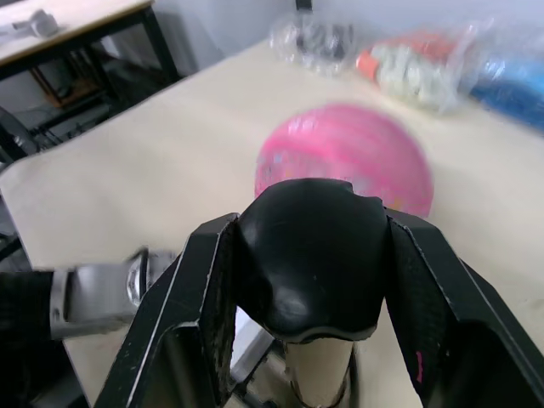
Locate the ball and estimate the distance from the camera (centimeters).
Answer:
(345,162), 28.7 centimeters

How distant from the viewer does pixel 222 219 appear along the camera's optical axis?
0.09 m

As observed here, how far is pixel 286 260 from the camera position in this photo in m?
0.07

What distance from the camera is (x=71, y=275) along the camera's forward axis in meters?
0.28

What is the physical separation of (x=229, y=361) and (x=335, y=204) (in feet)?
0.15

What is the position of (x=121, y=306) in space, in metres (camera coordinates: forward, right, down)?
(0.281, -0.130, 0.089)

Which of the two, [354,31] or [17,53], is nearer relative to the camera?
[354,31]

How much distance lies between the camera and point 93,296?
0.28 metres

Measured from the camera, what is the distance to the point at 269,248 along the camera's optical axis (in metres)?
0.08

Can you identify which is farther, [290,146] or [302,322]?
[290,146]

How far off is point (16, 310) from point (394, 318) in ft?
0.98

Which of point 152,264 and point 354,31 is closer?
point 152,264

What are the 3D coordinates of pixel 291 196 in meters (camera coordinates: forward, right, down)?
(0.088, 0.005, -0.001)

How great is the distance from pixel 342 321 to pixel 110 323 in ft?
0.90

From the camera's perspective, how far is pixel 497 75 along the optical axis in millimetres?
513

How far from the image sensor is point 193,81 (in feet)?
2.71

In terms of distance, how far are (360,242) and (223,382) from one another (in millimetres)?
43

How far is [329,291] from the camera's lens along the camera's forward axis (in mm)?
71
